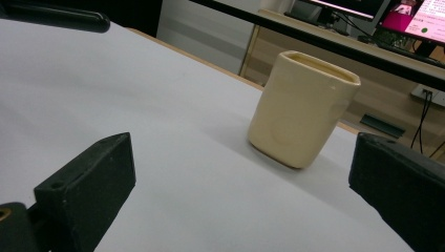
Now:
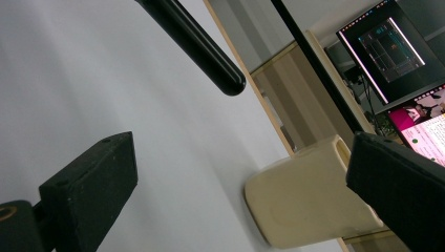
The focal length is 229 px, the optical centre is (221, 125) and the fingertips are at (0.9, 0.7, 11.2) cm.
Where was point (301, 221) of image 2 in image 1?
[300, 128]
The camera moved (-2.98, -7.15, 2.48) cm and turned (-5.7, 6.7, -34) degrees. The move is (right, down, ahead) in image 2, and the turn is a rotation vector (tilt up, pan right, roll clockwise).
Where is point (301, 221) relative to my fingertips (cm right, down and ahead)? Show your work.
Same point in image 1: (300, 128)
Lens distortion: small
Corrected for the turn = (300, 128) rotated by (5.7, -6.7, 34) degrees = (264, 141)
Shift in y = 141 - 221 = -80 px
Pixels from centre = 141 - 125 = 16 px
Depth = (focal length × move down - pixels from centre × move ahead) / shift = (229 × (-7.15) - 16 × 2.48) / (-80) = (-1637.35 - 39.68) / (-80) = -1677.03 / (-80) = 21.0 cm
Right of the camera = (x - centre x) × depth / focal length = (301 - 221) × 21.0 / 229 = 7.3 cm
Down from the camera = (y - centre y) × depth / focal length = (221 - 125) × 21.0 / 229 = 8.8 cm
Offset = (right, down, depth) - fingertips = (7.3, 8.8, 21.0) - (0.9, 0.7, 11.2) = (6.4, 8.1, 9.8) cm
Would closing now pinch that exact spot? no
